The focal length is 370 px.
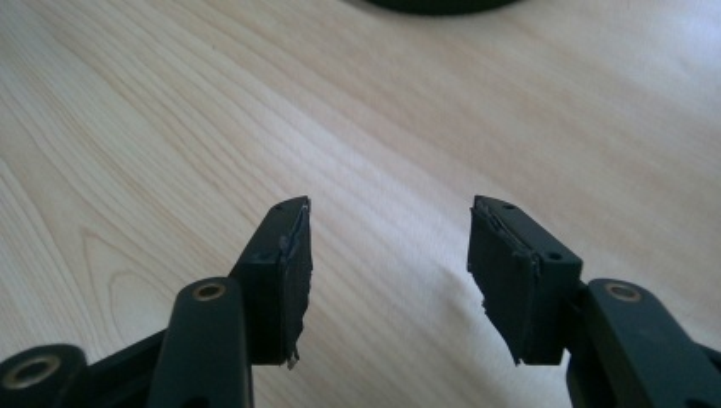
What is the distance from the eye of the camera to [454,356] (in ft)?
0.43

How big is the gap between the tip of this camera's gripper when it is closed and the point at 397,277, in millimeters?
38

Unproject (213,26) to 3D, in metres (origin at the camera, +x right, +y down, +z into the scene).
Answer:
(-0.084, -0.102, 0.211)

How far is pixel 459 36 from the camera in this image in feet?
0.60

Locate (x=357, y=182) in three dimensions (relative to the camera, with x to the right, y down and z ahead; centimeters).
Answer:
(-0.1, -0.9, 16.1)

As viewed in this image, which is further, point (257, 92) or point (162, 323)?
point (257, 92)

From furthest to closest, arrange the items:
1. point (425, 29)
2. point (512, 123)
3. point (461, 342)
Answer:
point (425, 29) > point (512, 123) > point (461, 342)

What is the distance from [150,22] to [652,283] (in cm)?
28.2

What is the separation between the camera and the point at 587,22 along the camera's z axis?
17.5 cm

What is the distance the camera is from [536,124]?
0.522ft

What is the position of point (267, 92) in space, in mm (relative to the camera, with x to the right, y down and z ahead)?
(-46, -56, 186)

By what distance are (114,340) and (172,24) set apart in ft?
0.58

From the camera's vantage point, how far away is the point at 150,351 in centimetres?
6.3

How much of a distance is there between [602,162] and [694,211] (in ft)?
0.12

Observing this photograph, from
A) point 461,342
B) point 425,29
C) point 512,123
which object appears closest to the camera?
point 461,342

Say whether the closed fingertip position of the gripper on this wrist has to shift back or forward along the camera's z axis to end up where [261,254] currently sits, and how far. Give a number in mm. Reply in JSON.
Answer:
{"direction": "back", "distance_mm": 40}

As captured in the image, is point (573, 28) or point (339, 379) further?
point (573, 28)

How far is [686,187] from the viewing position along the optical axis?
0.14 m

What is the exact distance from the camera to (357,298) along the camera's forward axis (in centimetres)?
14.2

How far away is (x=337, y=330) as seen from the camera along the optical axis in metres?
0.14

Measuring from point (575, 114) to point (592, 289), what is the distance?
0.12m

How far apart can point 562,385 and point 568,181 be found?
0.249ft

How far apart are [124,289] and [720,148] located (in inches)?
9.80

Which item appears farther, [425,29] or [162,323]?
[425,29]

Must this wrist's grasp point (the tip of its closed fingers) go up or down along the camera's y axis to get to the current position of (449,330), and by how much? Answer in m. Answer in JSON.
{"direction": "down", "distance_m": 0.039}

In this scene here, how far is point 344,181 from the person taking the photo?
0.16 meters

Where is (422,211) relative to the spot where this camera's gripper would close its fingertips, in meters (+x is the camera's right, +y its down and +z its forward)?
(0.017, -0.003, 0.039)
